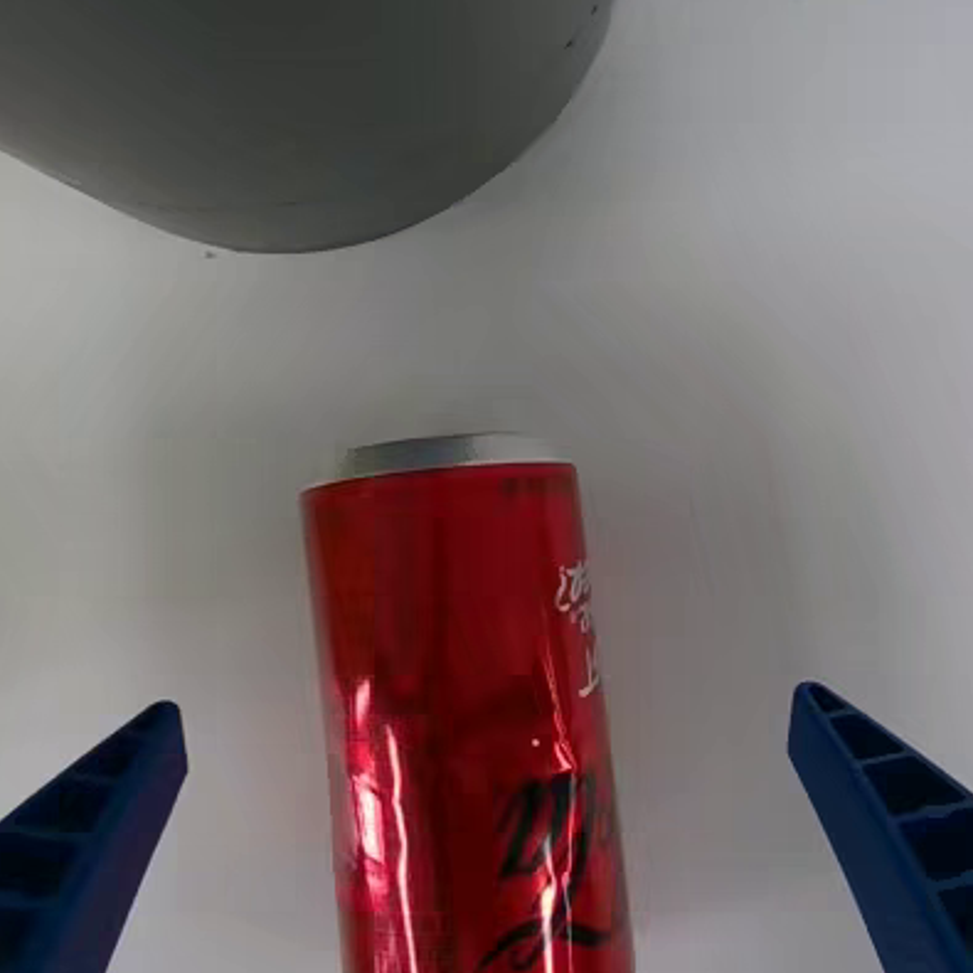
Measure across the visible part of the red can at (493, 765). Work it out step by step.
Physical size ≈ 4.8 cm
Edges: (332, 780), (609, 755)
Apparent size = √((609 − 332)² + (780 − 755)²) = 278 px
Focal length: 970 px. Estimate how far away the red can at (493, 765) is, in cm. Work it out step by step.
Distance = focal length × physical size ÷ apparent size = 970 × 4.8 ÷ 278 = 16.7 cm
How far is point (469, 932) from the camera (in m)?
0.15
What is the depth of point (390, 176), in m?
0.19
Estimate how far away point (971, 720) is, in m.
0.20
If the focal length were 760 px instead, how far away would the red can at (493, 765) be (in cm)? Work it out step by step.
Distance = focal length × physical size ÷ apparent size = 760 × 4.8 ÷ 278 = 13.1 cm
